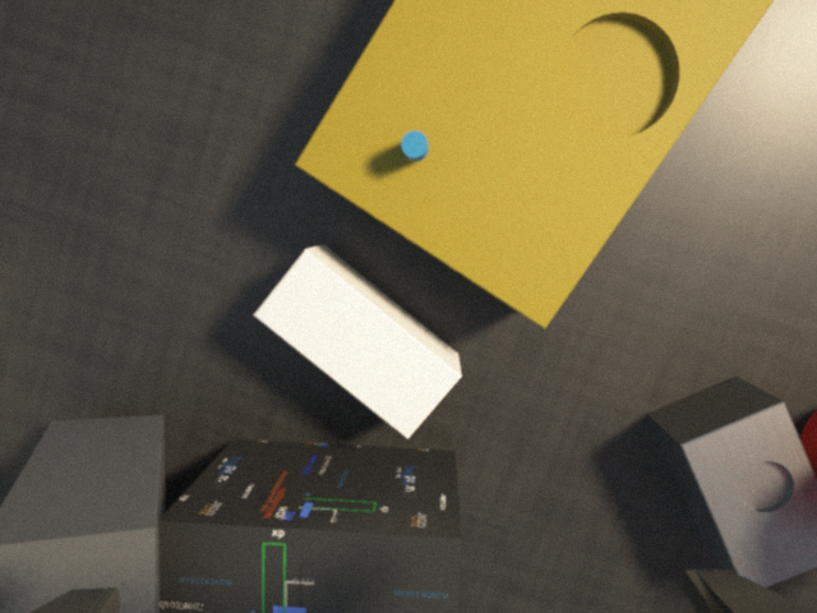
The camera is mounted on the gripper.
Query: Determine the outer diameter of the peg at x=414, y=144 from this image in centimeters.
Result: approximately 0.8 cm
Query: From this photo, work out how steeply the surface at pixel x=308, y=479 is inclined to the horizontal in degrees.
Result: approximately 90°
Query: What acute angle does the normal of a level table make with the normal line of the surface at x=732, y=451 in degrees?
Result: approximately 0°
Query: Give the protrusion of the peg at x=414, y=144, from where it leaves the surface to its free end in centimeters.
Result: approximately 1.5 cm
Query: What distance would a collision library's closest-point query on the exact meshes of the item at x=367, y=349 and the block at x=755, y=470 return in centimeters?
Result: approximately 8.5 cm
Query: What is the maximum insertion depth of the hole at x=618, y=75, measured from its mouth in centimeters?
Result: approximately 0.6 cm
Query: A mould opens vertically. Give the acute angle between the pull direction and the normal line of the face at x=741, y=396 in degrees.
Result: approximately 90°
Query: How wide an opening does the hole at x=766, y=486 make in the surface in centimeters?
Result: approximately 2.0 cm
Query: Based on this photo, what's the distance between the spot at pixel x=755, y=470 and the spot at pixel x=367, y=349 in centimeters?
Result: approximately 15.2 cm
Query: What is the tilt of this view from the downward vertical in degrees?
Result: approximately 8°
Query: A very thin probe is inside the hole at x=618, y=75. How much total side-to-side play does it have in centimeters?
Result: approximately 3.9 cm
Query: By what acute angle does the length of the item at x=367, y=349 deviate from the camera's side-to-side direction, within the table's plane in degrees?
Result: approximately 39°
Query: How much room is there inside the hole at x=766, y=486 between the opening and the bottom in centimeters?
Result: approximately 0.3 cm
